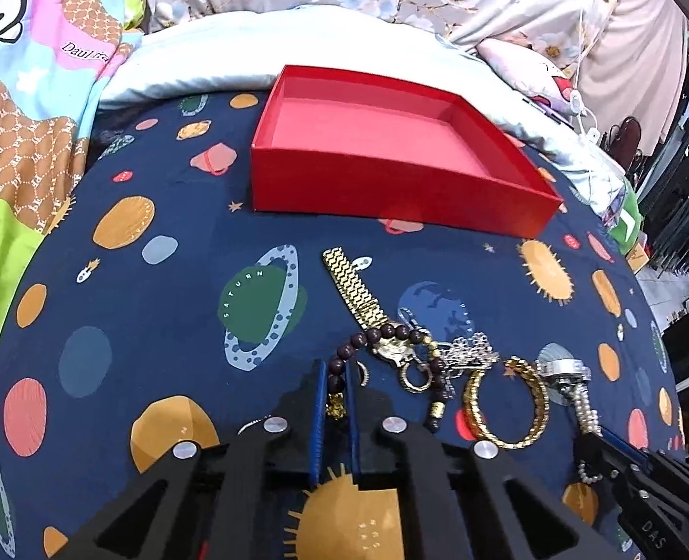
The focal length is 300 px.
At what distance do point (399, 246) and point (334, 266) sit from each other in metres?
0.049

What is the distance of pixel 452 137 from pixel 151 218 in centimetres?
34.5

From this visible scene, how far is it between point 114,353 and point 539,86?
1.182 meters

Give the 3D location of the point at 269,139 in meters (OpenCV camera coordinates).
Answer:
(-0.062, -0.119, 0.225)

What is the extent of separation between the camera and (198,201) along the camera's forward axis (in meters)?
0.190

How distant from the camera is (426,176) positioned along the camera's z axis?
17.3 centimetres

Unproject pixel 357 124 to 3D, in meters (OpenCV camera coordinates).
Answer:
(0.015, -0.174, 0.299)

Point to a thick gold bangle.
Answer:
[506, 404]

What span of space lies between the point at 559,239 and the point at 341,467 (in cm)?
29.4

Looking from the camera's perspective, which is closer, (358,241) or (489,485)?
(489,485)

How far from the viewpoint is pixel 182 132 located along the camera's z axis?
249 mm

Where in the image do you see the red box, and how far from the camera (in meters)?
[383, 180], 0.175 meters

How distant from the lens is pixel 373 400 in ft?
0.290

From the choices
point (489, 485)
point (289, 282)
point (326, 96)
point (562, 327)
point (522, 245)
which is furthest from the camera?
point (326, 96)

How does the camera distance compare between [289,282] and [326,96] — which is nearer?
[289,282]

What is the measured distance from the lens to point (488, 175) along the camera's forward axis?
28.7cm

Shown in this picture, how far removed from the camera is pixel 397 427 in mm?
72

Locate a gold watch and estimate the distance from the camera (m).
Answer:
(359, 286), 0.168 m

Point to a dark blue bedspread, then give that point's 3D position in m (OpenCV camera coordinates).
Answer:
(152, 315), at (-0.104, 0.018, 0.135)

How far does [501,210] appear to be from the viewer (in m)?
0.199

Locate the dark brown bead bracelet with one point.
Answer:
[383,336]

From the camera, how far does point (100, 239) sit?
0.156 meters
